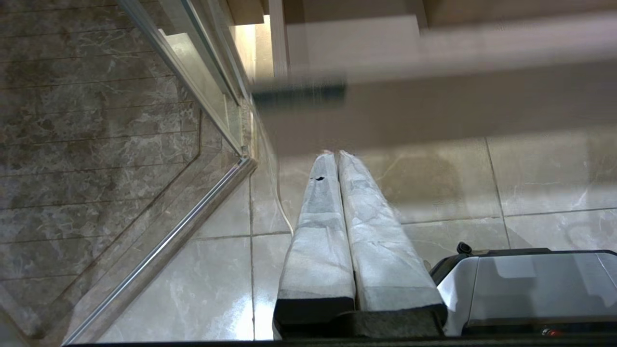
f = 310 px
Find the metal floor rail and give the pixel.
(158, 249)
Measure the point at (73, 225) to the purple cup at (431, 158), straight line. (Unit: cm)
There isn't a purple cup in this view.
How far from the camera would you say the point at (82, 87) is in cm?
approx. 79.3 centimeters
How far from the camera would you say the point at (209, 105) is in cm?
approx. 50.7 centimeters
